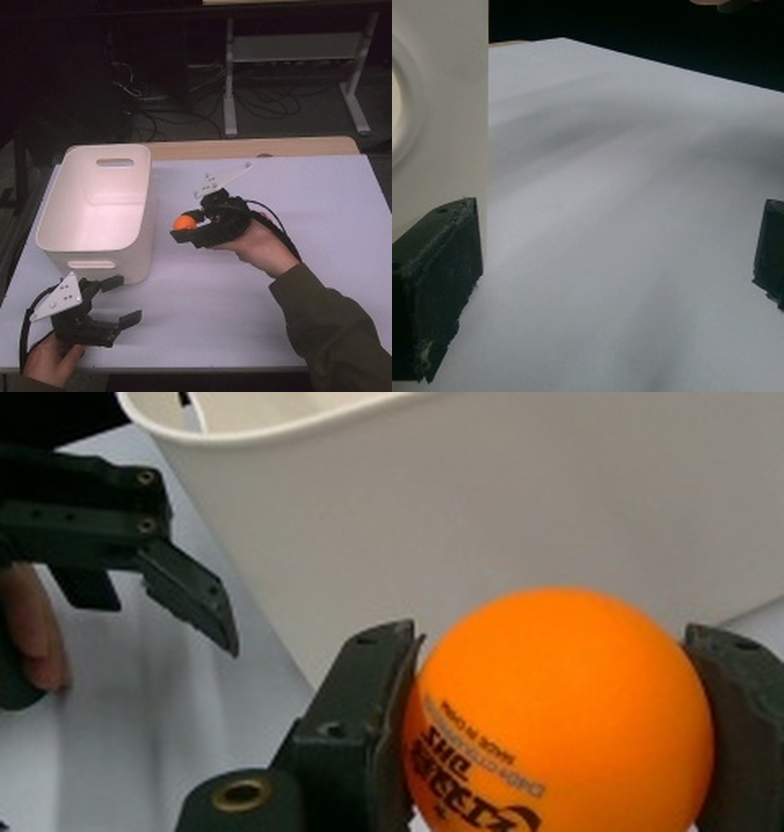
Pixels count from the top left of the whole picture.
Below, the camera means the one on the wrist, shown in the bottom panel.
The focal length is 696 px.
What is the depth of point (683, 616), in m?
0.246
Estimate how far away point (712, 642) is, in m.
0.090
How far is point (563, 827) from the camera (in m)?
0.064
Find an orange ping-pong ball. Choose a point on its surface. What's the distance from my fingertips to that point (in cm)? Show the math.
Where the fingertips would meet: at (535, 664), depth: about 11.2 cm
Orange ping-pong ball: at (556, 734), depth: about 6.3 cm
Forward = object depth - fingertip depth = 6.3 - 11.2 = -4.9 cm
Right of the fingertips: about -0.2 cm
Down from the fingertips: about 0.3 cm
Total distance = sqrt(forward^2 + right^2 + down^2) = sqrt((-4.9)^2 + (-0.2)^2 + 0.3^2) = 4.9 cm
